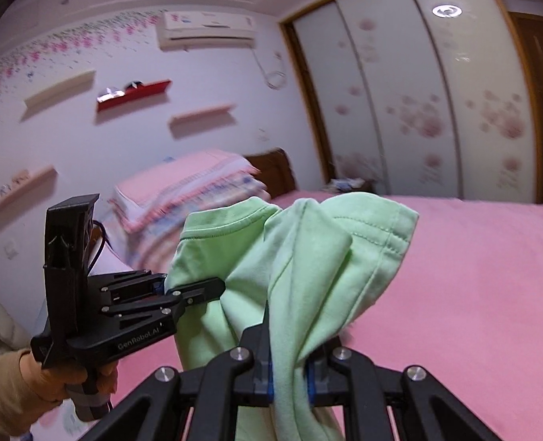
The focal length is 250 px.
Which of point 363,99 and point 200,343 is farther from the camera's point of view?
point 363,99

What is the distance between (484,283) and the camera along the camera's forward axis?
0.508 metres

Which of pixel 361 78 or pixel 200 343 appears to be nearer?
pixel 200 343

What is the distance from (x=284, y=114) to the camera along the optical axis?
211.9 centimetres

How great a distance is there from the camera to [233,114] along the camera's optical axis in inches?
70.12

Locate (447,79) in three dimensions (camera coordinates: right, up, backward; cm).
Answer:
(128.5, 111.3, -124.7)

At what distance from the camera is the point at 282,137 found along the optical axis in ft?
6.964

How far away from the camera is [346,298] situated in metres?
0.084

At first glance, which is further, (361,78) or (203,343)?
(361,78)

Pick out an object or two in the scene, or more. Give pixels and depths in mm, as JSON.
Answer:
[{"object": "pink bed", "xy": [487, 286], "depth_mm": 491}]

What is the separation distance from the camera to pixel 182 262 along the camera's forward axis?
6.53 inches

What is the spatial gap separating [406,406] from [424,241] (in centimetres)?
98.5

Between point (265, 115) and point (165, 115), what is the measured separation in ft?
2.887

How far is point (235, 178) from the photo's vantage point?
40.43 inches

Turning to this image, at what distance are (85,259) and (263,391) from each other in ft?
0.425

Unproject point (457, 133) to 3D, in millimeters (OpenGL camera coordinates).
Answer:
(1393, 716, -1381)

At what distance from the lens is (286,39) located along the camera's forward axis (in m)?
2.031

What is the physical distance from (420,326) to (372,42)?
213.3cm
